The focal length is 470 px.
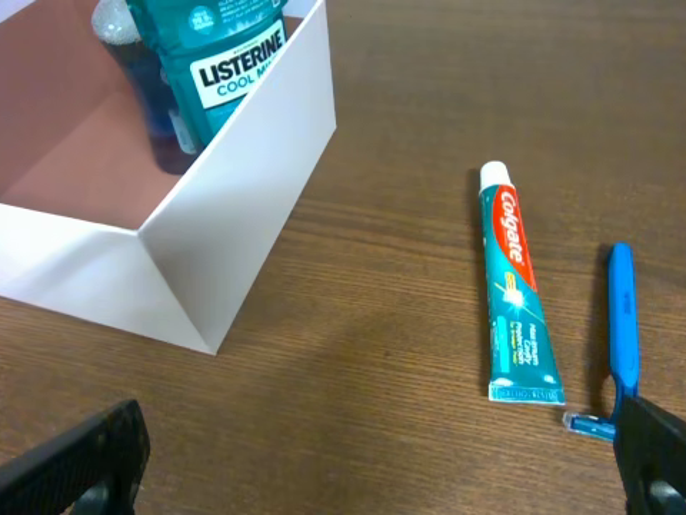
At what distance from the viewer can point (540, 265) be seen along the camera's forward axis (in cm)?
25.3

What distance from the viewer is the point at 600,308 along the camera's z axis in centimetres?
23.4

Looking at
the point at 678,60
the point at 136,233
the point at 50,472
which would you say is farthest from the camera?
the point at 678,60

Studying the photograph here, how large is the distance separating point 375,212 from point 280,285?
74 millimetres

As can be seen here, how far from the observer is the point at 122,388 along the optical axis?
8.88 inches

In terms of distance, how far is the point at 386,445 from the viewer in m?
0.20

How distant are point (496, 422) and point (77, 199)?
284 mm

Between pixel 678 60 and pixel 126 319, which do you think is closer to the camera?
pixel 126 319

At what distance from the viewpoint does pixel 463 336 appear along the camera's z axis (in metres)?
0.23

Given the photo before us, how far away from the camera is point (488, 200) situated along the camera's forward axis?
0.26 m

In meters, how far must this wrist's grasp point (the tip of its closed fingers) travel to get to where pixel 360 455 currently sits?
0.12

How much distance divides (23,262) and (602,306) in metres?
0.28

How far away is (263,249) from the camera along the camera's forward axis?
0.26 metres

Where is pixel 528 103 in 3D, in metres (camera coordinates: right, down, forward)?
(0.142, -0.118, 0.345)

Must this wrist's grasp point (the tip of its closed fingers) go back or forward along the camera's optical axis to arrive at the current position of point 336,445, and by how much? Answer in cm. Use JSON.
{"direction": "forward", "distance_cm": 10.7}

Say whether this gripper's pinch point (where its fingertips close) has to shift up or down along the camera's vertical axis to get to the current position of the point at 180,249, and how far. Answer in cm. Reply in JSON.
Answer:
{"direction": "up", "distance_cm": 3.8}

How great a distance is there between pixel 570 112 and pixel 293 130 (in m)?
0.21

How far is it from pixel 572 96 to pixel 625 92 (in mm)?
43

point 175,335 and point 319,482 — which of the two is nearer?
point 319,482

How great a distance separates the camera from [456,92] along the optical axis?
360 mm

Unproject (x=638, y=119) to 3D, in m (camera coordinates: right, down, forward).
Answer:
(0.217, -0.102, 0.327)

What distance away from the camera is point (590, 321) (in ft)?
0.75

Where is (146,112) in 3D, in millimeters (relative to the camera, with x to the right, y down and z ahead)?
(-115, -85, 277)

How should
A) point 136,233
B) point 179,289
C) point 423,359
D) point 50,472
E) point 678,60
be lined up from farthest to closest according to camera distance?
1. point 678,60
2. point 423,359
3. point 179,289
4. point 136,233
5. point 50,472

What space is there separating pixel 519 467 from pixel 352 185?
7.39 inches

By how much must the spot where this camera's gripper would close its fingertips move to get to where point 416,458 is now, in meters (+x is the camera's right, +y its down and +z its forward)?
(0.026, 0.051, 0.101)

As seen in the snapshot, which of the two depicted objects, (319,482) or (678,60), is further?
(678,60)
